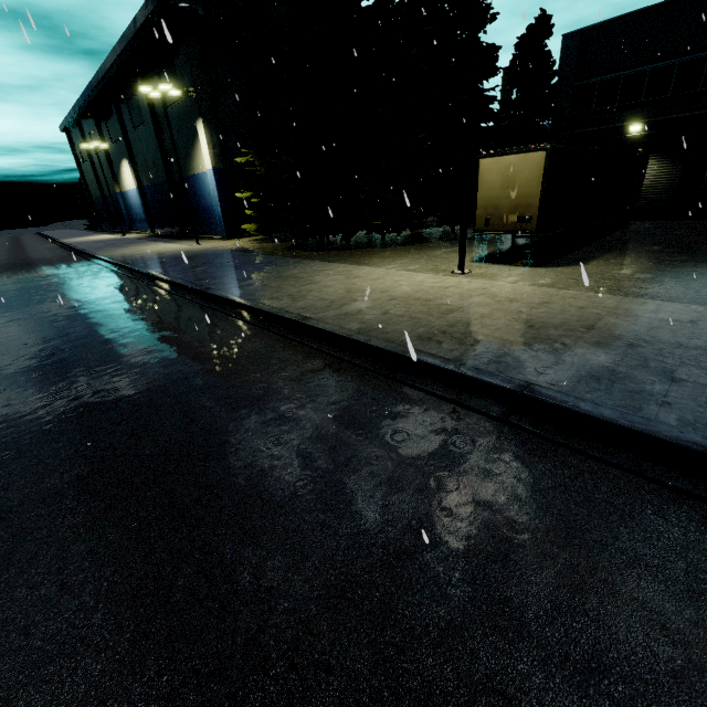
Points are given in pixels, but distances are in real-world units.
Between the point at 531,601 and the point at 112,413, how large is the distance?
5.80 metres

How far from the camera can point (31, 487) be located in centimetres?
404

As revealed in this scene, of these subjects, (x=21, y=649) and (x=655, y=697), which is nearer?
(x=655, y=697)

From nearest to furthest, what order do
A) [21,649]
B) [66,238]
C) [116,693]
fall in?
[116,693], [21,649], [66,238]

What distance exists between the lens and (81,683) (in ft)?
7.59

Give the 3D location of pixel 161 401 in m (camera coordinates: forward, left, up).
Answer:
(5.63, 3.05, -0.77)

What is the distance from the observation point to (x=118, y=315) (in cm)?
1056

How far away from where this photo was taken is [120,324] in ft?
31.9

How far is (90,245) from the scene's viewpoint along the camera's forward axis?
104 ft

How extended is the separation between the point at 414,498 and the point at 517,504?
96 cm

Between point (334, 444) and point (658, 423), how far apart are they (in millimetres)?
3584

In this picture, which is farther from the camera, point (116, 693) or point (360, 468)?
point (360, 468)

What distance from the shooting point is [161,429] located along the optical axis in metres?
4.92

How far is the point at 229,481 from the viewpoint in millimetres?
3902

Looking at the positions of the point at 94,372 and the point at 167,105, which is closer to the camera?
the point at 94,372

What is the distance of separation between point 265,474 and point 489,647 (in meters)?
2.56

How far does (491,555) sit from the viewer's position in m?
2.90

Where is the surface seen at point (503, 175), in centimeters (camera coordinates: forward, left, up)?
(1145, -485, 578)

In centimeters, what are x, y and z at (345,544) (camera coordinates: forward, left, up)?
(309, 7, -167)

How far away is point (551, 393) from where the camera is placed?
14.7 ft

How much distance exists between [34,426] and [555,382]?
7469 millimetres

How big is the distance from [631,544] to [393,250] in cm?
1604

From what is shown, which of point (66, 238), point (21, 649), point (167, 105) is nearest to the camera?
point (21, 649)
